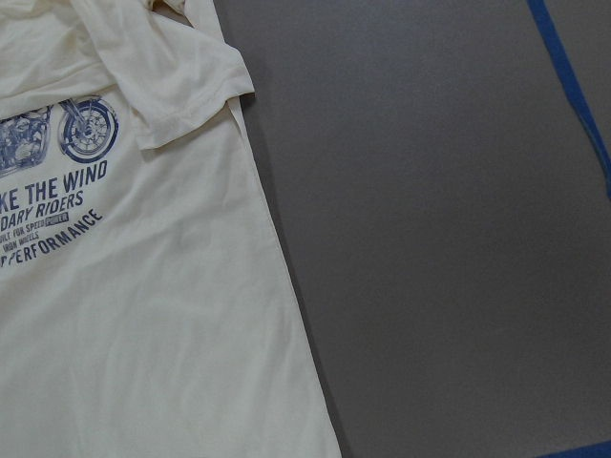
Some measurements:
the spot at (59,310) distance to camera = 12.8 in
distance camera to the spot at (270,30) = 13.0 in
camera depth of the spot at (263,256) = 12.0 in
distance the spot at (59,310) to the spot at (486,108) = 13.1 in
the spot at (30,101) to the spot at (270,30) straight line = 7.9 in
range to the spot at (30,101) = 13.9 in
